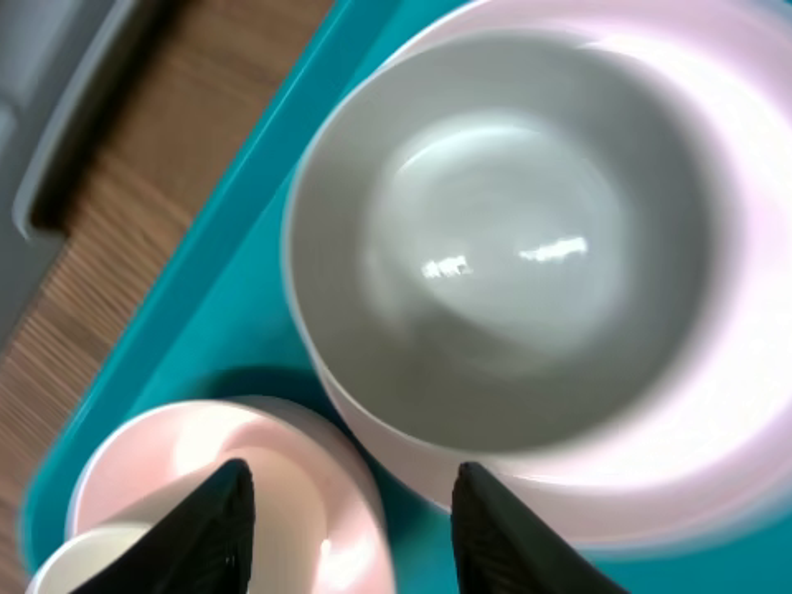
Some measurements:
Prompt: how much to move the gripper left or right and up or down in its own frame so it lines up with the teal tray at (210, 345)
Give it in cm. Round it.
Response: 6 left / 4 down

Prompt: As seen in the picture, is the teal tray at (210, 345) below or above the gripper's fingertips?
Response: above

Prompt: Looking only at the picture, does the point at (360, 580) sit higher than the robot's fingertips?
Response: no

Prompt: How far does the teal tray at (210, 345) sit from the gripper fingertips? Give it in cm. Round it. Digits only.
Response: 15

